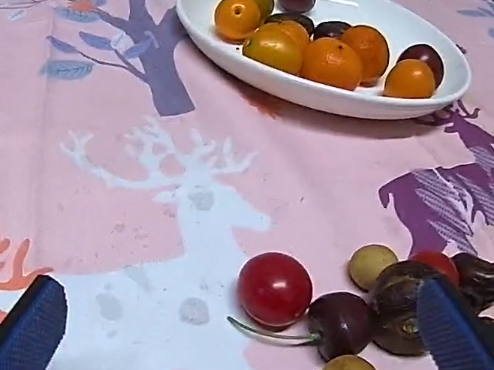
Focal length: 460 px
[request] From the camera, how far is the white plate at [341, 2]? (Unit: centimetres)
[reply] Approximately 46.3cm.
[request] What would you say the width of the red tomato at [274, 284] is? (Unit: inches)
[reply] Approximately 1.2in.
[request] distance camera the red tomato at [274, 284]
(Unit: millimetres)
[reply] Approximately 177mm.
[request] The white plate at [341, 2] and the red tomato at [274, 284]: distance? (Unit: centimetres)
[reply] Approximately 36.8cm.
